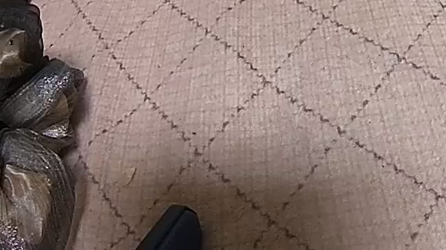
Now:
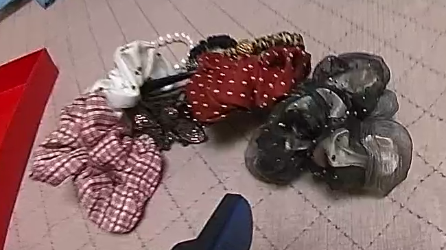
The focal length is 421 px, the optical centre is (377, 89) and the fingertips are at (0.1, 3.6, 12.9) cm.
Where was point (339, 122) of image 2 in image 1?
out of view
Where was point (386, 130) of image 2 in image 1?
[26, 156]
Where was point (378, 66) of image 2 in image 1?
[21, 34]
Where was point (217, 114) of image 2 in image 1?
out of view
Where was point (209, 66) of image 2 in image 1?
out of view
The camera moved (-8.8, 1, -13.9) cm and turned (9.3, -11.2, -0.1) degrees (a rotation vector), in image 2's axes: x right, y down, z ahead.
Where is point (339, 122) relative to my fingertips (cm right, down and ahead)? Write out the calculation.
In image 1: out of view, so can't triangulate
Depth by eye ≈ 22.2 cm
Right of the camera = (x - centre x) * depth / focal length = (339 - 377) * 22.2 / 421 = -2.0 cm
Down from the camera = (y - centre y) * depth / focal length = (122 - 89) * 22.2 / 421 = 1.7 cm
From the fingertips = (right, down, depth) - fingertips = (-2.0, 1.7, 22.2) - (0.1, 3.6, 12.9) = (-2.1, -1.9, 9.3) cm
Between the fingers? no
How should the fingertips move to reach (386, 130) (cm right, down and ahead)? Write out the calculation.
In image 1: (26, 156)
Lens distortion: too large to triangulate
Depth by eye ≈ 23.2 cm
Right of the camera = (x - centre x) * depth / focal length = (386 - 377) * 23.2 / 421 = 0.5 cm
Down from the camera = (y - centre y) * depth / focal length = (130 - 89) * 23.2 / 421 = 2.3 cm
From the fingertips = (right, down, depth) - fingertips = (0.5, 2.3, 23.2) - (0.1, 3.6, 12.9) = (0.4, -1.3, 10.3) cm
Between the fingers? no
